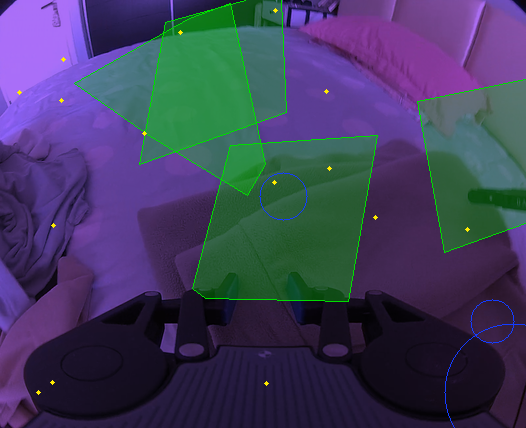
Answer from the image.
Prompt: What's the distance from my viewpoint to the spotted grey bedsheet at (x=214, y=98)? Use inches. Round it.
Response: 19

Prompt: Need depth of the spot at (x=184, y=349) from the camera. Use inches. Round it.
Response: 2

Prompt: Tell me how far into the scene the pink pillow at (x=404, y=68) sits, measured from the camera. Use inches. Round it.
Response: 22

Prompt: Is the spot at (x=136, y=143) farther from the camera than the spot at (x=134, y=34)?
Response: no

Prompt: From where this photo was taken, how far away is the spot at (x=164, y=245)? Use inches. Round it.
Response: 8

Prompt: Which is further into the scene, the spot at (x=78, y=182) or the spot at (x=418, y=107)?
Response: spot at (x=418, y=107)

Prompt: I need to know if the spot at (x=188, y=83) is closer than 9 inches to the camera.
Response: no

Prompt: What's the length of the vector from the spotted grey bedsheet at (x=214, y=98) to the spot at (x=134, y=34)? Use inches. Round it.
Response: 71

